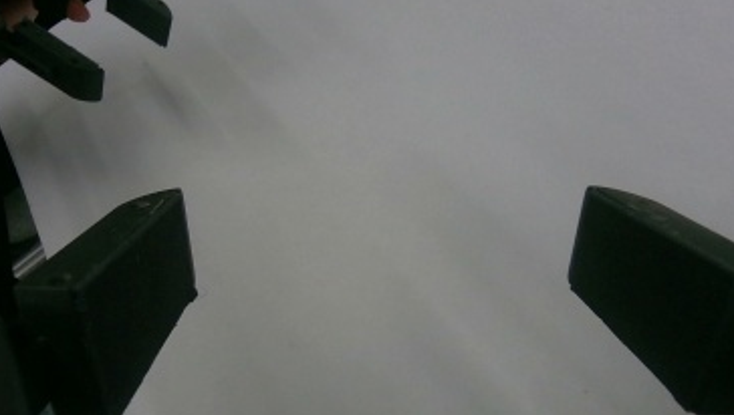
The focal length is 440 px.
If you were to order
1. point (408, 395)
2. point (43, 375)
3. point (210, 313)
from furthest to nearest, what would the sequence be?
point (210, 313) > point (408, 395) > point (43, 375)

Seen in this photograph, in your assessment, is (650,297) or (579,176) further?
(579,176)

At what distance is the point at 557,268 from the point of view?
0.651 feet

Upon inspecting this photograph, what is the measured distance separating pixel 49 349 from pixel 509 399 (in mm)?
167

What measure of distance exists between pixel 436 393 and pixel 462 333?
0.093 feet

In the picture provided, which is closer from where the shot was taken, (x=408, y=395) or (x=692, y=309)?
(x=692, y=309)

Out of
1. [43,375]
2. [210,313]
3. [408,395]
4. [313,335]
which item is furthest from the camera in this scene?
[210,313]

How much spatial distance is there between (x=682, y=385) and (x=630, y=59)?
0.220 meters

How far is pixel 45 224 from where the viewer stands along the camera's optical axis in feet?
0.977

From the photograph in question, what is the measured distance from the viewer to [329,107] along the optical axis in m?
0.284

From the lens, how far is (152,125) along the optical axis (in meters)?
0.321

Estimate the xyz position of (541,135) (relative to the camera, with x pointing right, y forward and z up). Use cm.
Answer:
(9.1, 23.4, 3.7)

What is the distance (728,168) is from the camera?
7.92 inches

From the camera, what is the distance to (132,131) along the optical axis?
1.060 feet

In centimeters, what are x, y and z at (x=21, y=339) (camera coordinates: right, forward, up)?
(-5.0, 6.0, -1.9)

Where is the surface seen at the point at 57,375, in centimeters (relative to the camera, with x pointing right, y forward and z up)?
(-4.6, 6.2, -2.5)

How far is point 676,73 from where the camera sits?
23.2 cm

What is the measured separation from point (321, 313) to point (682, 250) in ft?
0.549

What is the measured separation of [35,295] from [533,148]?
22.2cm

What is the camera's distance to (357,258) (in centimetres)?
22.7

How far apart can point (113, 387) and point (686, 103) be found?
26.3 cm

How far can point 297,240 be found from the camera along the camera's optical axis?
24.1cm
